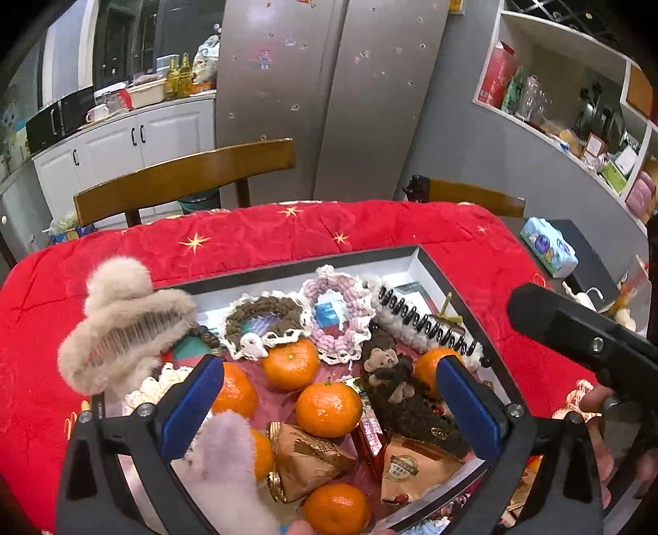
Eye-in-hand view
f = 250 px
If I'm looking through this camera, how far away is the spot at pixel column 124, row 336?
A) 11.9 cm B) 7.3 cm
A)
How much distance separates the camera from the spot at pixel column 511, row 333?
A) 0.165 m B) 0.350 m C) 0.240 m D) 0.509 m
C)
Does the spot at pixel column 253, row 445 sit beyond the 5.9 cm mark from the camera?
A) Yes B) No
A)
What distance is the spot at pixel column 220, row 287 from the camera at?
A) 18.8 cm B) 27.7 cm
A)
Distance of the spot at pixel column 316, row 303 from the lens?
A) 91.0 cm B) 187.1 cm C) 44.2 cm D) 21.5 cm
D)
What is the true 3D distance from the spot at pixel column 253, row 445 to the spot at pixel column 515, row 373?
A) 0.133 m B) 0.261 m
B)
